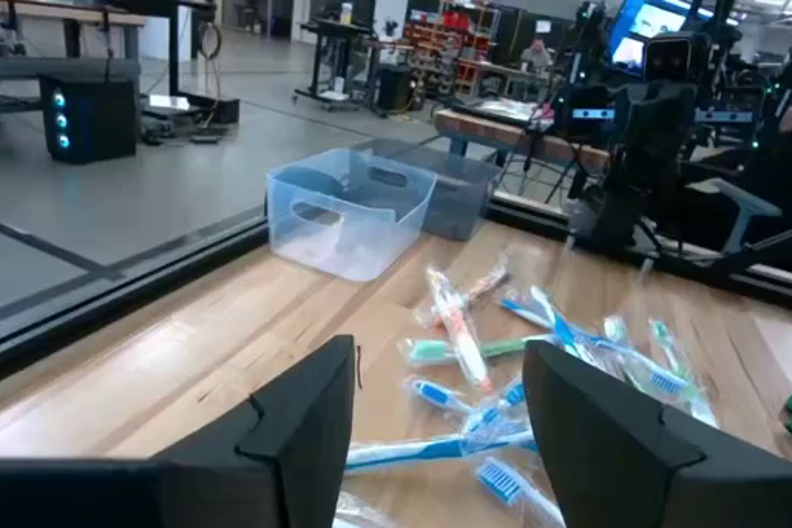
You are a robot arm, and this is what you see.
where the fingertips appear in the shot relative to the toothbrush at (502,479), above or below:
above
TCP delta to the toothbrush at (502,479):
right: 2.0 in / down: 6.1 in / forward: 5.5 in
